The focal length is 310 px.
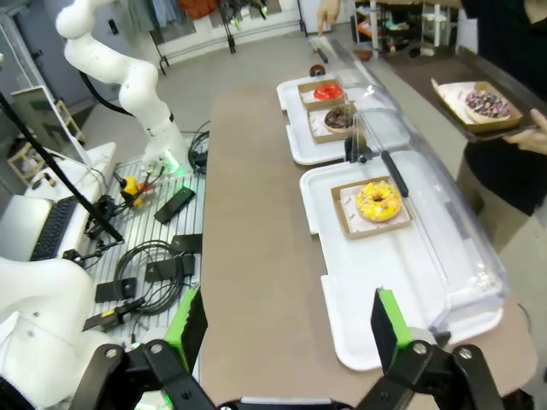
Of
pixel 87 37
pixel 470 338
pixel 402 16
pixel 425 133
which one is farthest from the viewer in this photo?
pixel 402 16

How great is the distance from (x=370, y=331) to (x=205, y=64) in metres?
4.099

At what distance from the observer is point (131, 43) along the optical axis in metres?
3.448

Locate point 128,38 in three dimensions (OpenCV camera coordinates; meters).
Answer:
(-1.959, -2.338, 3.381)

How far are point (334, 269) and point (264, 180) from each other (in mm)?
309

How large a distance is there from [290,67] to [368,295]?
10.294 ft

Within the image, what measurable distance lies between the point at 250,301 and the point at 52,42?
4.375m

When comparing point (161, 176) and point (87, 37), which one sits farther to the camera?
point (161, 176)

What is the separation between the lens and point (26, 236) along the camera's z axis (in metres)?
0.969

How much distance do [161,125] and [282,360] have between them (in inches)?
32.68

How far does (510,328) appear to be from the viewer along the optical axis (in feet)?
1.339

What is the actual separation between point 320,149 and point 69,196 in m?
0.992

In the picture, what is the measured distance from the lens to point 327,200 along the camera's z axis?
67.5cm

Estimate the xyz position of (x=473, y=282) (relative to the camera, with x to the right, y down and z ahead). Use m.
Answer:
(0.249, 0.088, 0.326)

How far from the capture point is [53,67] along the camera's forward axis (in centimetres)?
305.5

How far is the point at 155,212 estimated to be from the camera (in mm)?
997

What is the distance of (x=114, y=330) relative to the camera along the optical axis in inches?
28.19

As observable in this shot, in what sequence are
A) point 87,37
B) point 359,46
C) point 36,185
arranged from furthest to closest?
point 359,46 → point 36,185 → point 87,37

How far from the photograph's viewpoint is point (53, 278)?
0.370 m

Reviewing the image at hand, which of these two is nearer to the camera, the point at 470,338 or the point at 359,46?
the point at 470,338

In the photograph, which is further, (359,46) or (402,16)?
(359,46)

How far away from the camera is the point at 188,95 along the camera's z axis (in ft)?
10.525

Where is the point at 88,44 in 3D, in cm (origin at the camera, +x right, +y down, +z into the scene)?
(-52.8, -47.7, 67.4)
